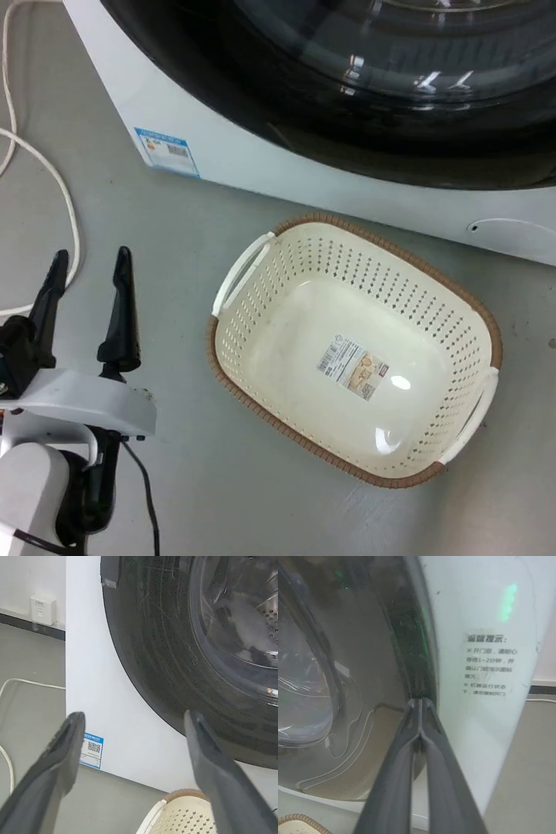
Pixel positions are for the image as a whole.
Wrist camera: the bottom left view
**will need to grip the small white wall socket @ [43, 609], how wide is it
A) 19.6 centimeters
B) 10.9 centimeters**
B

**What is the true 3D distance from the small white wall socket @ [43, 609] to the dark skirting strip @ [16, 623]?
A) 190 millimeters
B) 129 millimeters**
A

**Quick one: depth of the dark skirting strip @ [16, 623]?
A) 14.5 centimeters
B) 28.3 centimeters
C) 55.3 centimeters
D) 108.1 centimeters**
D

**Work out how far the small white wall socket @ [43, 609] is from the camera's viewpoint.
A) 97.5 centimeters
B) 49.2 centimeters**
A

